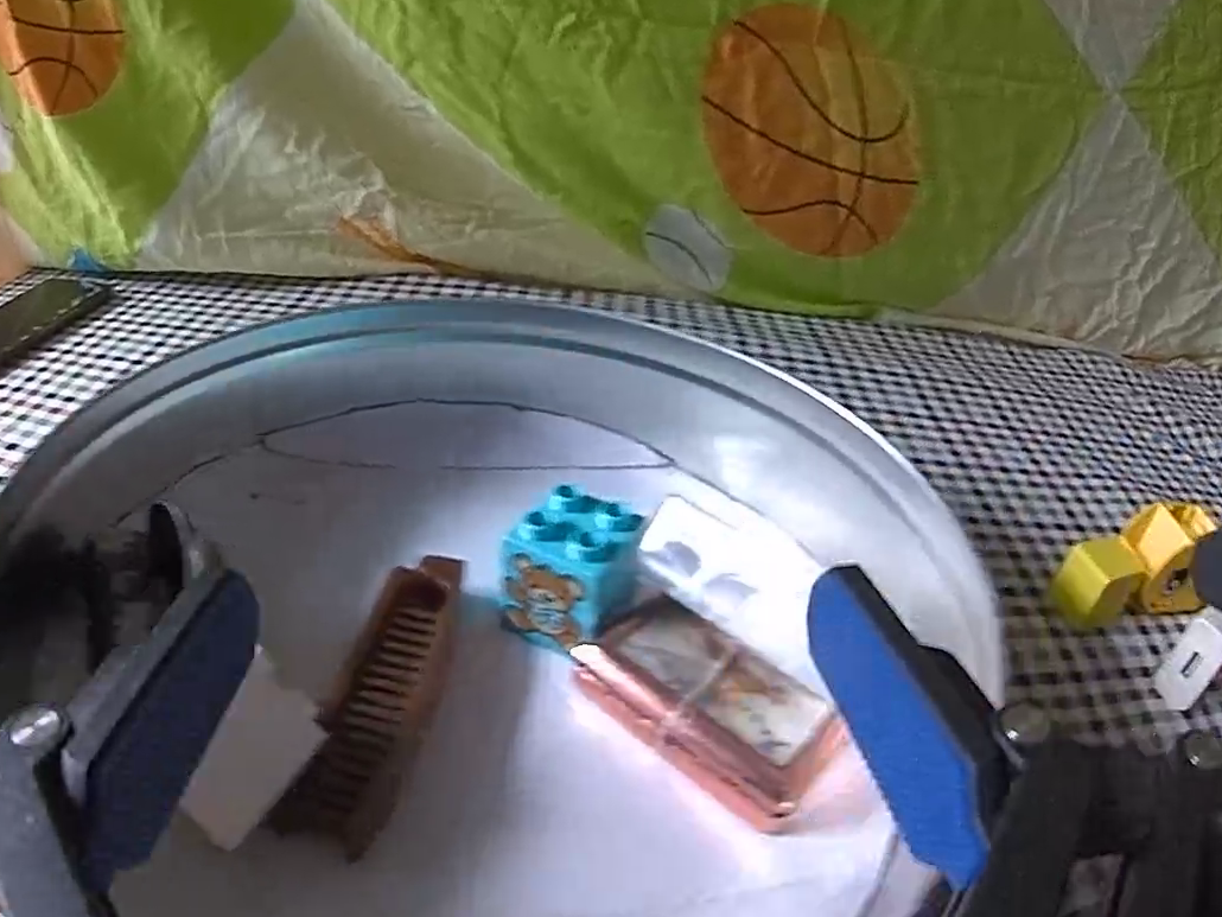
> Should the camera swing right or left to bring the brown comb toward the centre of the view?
Left.
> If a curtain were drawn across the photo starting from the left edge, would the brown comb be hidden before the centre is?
Yes.
